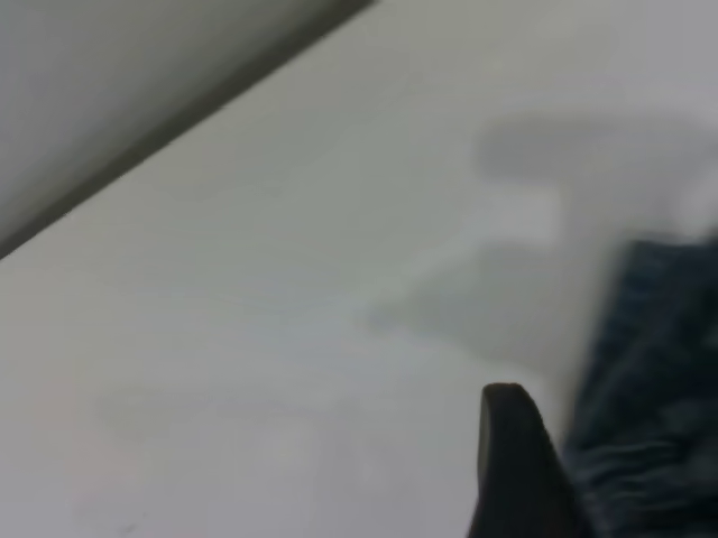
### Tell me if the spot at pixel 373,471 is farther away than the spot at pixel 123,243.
nope

